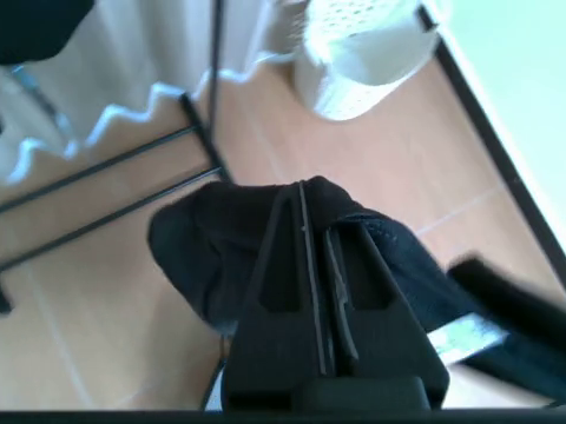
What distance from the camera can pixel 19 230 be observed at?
1.167 m

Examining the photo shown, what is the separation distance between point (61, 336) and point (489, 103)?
168.9 cm

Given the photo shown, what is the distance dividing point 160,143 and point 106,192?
9.37 inches

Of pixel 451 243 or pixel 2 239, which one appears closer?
pixel 2 239

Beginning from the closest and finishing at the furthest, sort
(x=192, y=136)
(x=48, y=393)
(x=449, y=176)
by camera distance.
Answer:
(x=48, y=393) < (x=192, y=136) < (x=449, y=176)

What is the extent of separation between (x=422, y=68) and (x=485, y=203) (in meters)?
0.603

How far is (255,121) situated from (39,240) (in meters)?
0.795

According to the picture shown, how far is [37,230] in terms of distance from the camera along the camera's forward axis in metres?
1.176

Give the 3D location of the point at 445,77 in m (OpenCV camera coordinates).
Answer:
(0.674, -0.563, 1.602)

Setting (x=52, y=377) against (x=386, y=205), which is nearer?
(x=52, y=377)

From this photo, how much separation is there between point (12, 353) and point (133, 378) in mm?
346

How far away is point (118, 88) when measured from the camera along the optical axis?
3.632 feet

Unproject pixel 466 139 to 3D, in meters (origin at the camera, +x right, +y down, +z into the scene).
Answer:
(0.743, -0.295, 1.562)

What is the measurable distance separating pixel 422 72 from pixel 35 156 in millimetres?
1463

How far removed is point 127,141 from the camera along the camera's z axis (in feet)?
4.217

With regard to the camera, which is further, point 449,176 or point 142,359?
point 449,176

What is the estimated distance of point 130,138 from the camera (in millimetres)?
1289

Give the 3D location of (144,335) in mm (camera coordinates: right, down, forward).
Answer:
(-424, 377, 1182)

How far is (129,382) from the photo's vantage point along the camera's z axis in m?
1.148

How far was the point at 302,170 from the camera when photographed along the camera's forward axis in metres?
1.391

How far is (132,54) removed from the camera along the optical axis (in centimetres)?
100.1

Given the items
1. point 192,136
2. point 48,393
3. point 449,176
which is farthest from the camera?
point 449,176

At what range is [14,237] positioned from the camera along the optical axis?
3.808 feet
